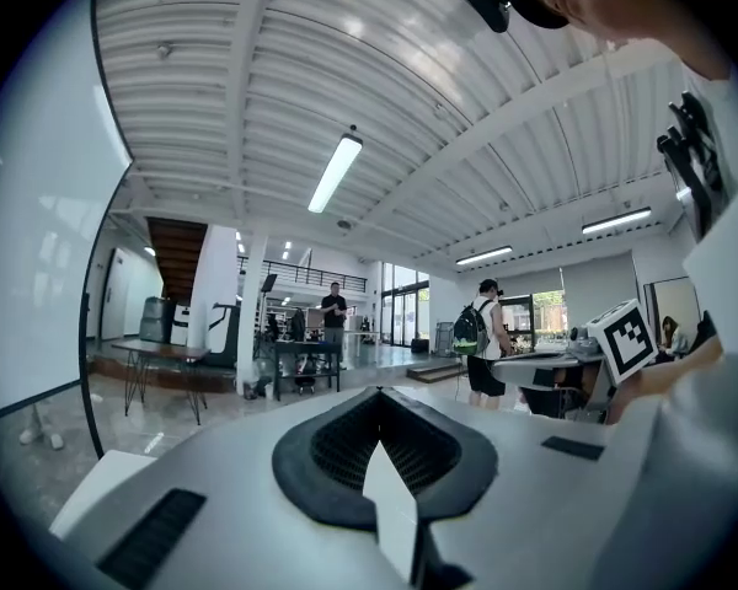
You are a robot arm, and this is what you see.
what is the distance from camera to the spot at pixel column 471, row 268 minus the distance to the spot at pixel column 314, row 209
Give it in centimeters. -> 276
what is the distance from camera to the spot at pixel column 230, row 175 minus the distance to the spot at pixel column 458, row 143
Give it in centimeters. -> 30
what is the distance from camera to the spot at pixel column 448, row 267 minus the distance to the spot at pixel column 306, row 350
Give it in centimeters. -> 238
How far is the spot at pixel column 539, row 266 from me, looking through this camera? Give it in centimeters. -> 351
